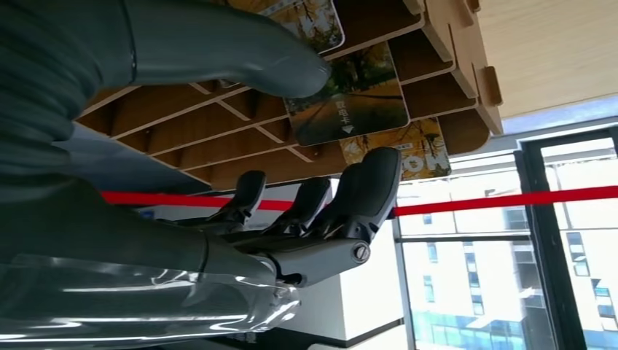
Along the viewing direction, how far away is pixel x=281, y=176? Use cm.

~20.9 cm

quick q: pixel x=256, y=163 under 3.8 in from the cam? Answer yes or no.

No

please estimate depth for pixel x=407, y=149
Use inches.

~6.7 in

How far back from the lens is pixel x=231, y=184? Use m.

~0.232 m

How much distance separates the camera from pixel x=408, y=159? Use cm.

~17.0 cm

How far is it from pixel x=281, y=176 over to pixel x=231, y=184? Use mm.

~46 mm

